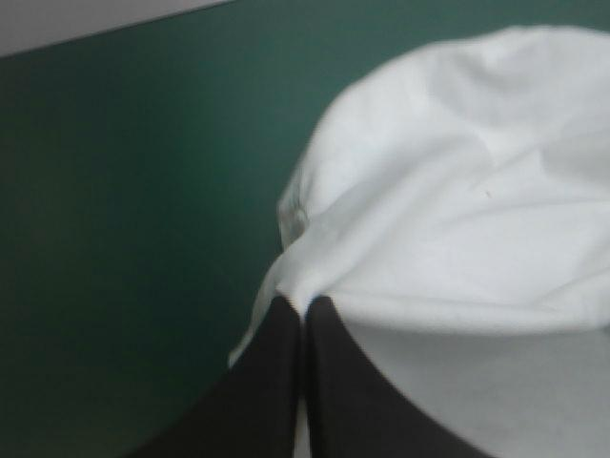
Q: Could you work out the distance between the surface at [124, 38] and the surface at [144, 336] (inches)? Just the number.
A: 11.2
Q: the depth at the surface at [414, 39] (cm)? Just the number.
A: 44.6
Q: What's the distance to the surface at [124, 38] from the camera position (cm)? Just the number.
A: 46.4
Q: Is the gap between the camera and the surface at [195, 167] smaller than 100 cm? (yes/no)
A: yes
